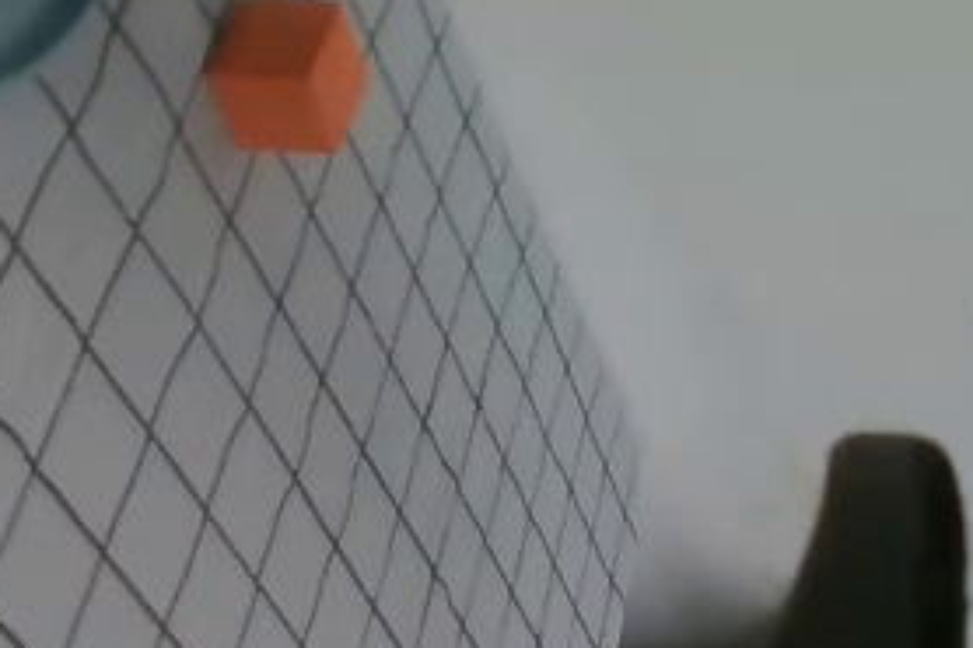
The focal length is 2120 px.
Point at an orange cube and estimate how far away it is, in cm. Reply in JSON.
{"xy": [285, 71], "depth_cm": 71.9}
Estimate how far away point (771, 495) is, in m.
1.16
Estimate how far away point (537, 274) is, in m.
1.04
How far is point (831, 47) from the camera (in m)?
0.90
